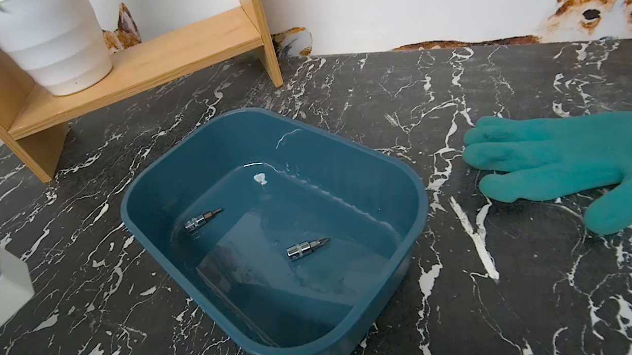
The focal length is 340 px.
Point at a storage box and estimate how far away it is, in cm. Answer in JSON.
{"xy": [308, 354], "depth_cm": 18.2}
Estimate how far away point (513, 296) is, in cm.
24.1
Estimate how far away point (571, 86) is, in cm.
37.0
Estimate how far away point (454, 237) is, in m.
0.281
